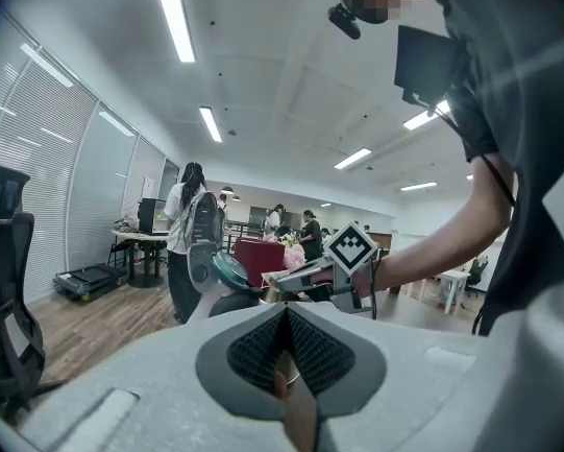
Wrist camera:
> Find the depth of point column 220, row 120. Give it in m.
The depth is 3.68 m.
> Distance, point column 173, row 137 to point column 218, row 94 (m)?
1.57 m
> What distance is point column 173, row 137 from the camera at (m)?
3.21 m or so.
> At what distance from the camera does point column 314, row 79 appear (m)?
2.22 m or so.
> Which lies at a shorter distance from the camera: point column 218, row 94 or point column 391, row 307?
Closer: point column 391, row 307
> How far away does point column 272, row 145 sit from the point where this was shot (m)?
Roughly 4.67 m from the viewpoint.
